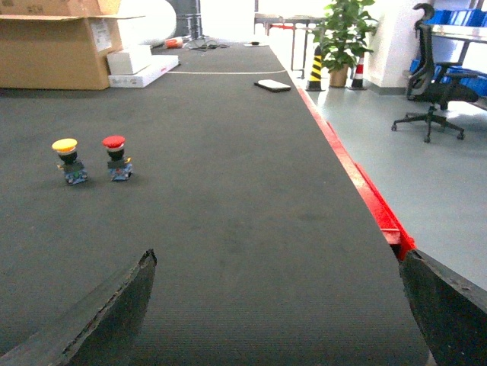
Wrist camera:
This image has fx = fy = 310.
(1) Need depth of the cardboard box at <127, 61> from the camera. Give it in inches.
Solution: 47.3 inches.
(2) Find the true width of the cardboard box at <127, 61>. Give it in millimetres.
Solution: Around 100 millimetres across.
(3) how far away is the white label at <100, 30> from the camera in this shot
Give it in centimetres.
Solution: About 115.3 centimetres.
